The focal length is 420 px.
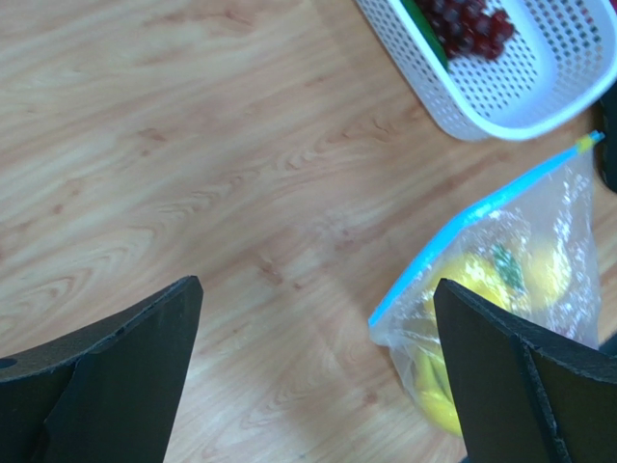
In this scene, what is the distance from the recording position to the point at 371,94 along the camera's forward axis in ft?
1.562

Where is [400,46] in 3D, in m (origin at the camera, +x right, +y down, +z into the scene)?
(0.099, -0.198, 0.443)

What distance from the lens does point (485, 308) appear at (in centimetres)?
11.1

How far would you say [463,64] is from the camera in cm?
50.2

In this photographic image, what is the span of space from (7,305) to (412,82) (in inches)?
18.20

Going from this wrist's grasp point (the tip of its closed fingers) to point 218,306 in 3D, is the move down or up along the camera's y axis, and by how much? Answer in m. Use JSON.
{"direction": "down", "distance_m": 0.054}

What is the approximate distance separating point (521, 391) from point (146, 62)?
0.453 metres

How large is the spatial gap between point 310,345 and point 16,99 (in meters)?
0.371

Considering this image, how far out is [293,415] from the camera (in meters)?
0.417

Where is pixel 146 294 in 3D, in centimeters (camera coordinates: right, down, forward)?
(-15.6, 6.1, 40.4)

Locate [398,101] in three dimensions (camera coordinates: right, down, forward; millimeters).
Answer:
(105, -151, 482)

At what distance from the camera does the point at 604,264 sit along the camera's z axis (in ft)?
1.685

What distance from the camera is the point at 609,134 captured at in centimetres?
50.1

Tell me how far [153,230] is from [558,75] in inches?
20.28

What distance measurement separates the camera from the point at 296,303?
431mm

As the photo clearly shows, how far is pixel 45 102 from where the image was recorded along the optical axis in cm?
40.6

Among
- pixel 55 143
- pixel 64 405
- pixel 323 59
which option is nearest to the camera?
pixel 64 405

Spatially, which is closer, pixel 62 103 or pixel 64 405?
pixel 64 405

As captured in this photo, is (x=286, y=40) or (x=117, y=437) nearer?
(x=117, y=437)

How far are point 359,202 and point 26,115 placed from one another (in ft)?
1.108

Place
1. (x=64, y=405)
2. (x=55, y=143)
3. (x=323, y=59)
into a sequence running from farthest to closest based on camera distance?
(x=323, y=59) > (x=55, y=143) > (x=64, y=405)

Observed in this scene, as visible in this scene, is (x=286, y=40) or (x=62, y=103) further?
(x=286, y=40)

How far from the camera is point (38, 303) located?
1.261 feet

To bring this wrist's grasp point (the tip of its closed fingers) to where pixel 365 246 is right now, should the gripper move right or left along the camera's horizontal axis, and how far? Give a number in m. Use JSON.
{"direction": "right", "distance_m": 0.059}

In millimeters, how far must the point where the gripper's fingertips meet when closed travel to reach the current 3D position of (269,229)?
290

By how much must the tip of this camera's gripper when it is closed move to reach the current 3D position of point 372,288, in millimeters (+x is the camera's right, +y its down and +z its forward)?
(66, 42, 300)

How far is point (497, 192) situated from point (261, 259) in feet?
0.761
